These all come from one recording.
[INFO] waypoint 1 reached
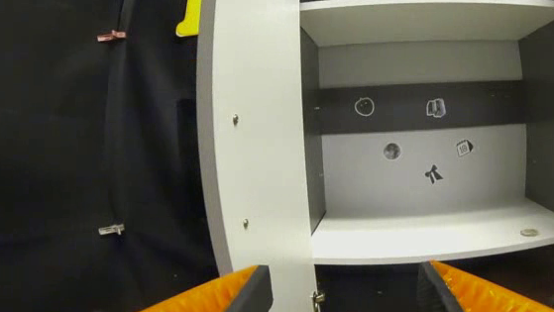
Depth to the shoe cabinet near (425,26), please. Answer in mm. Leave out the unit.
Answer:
516
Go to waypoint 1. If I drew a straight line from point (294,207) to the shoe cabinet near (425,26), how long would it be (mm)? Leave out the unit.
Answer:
457
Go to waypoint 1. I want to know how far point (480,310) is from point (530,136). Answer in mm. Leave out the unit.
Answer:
682
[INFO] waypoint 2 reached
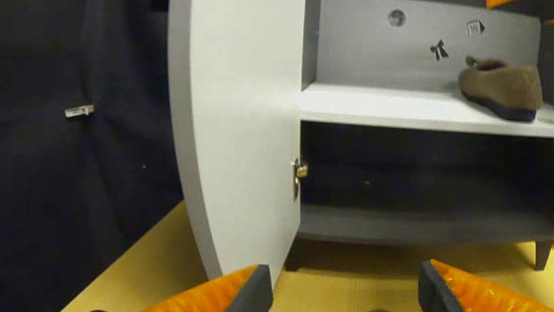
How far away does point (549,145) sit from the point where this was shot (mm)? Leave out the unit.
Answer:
429
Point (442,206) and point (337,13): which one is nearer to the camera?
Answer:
point (442,206)
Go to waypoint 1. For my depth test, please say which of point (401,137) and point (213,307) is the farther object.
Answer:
point (401,137)
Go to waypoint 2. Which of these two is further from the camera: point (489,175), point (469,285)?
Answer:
point (489,175)
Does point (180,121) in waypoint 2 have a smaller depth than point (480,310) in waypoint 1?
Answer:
No.
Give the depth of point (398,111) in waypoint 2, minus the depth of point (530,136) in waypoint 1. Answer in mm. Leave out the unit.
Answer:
-146
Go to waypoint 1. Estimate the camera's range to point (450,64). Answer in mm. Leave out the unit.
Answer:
614
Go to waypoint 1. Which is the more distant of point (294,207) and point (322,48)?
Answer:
point (322,48)
